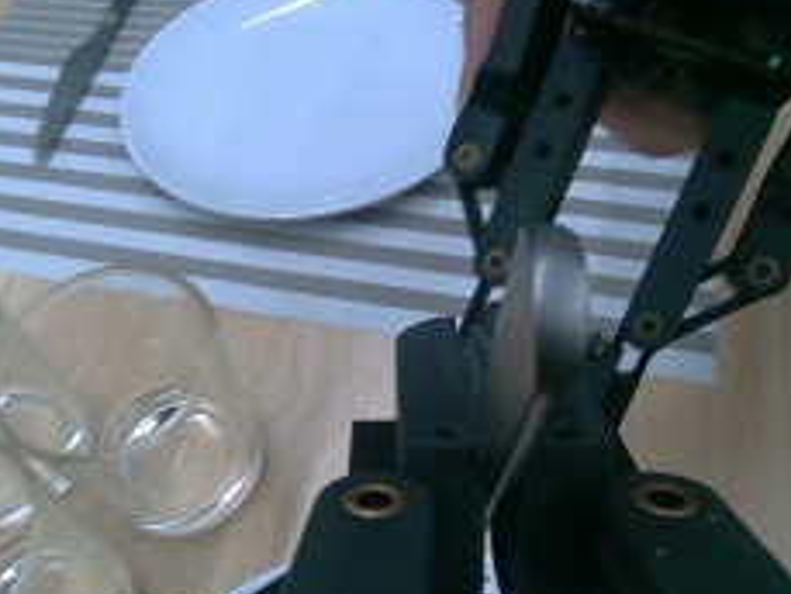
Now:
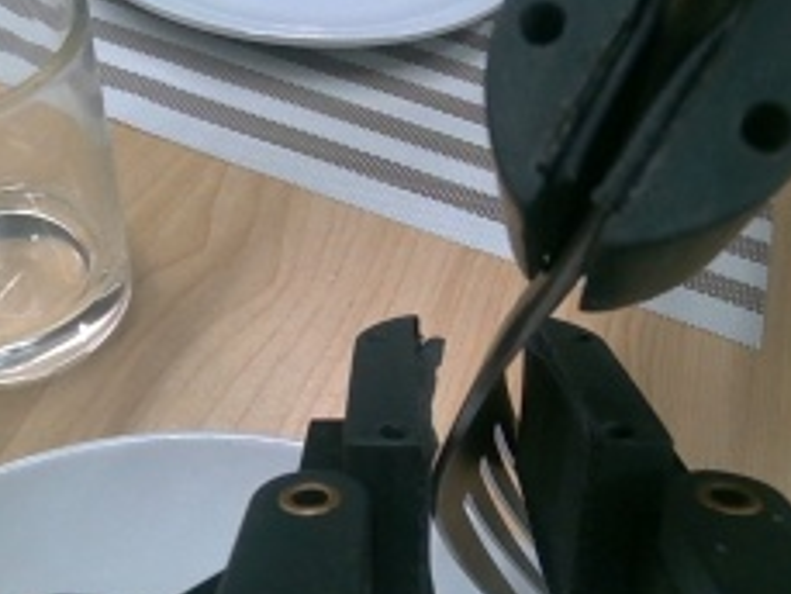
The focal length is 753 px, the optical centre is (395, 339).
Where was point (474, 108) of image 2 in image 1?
[471, 226]
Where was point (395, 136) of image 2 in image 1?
[416, 267]
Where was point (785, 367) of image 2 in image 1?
[735, 395]
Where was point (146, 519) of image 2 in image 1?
out of view
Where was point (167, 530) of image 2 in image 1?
out of view
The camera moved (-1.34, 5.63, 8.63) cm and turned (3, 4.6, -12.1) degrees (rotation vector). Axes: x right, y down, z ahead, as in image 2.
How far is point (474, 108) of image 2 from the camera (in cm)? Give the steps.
Same point in image 1: (471, 226)
Lens distortion: small
Corrected for the turn = (471, 226) rotated by (-3, -4.6, 12.1) degrees = (428, 278)
Shift in y = 278 - 108 = 170 px
Pixels from centre = 278 - 339 = -61 px
Depth = (focal length × move down - pixels from centre × move ahead) / shift = (753 × 5.63 - (-61) × 8.63) / 170 = (4239.39 - (-526.43)) / 170 = 4765.82 / 170 = 28.0 cm
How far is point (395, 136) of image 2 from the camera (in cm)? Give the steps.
Same point in image 1: (416, 267)
Lens distortion: small
Corrected for the turn = (416, 267) rotated by (-3, -4.6, 12.1) degrees = (366, 306)
Shift in y = 306 - 136 = 170 px
Pixels from centre = 306 - 339 = -33 px
Depth = (focal length × move down - pixels from centre × move ahead) / shift = (753 × 5.63 - (-33) × 8.63) / 170 = (4239.39 - (-284.79)) / 170 = 4524.18 / 170 = 26.6 cm
